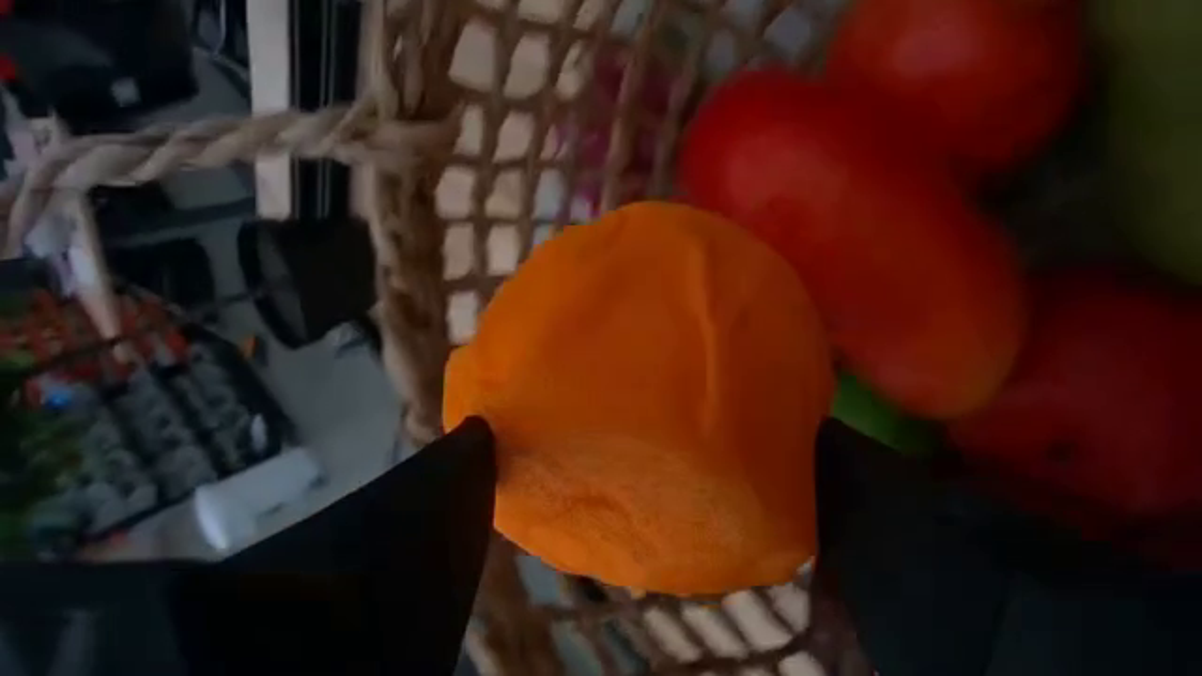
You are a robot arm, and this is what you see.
<question>Compared to 170 mm, is the orange fruit @ 641,372 wider?
1) Yes
2) No</question>
<answer>2</answer>
<question>what depth is the orange fruit @ 641,372 at
1) 205 mm
2) 105 mm
3) 27 mm
4) 54 mm</question>
<answer>2</answer>
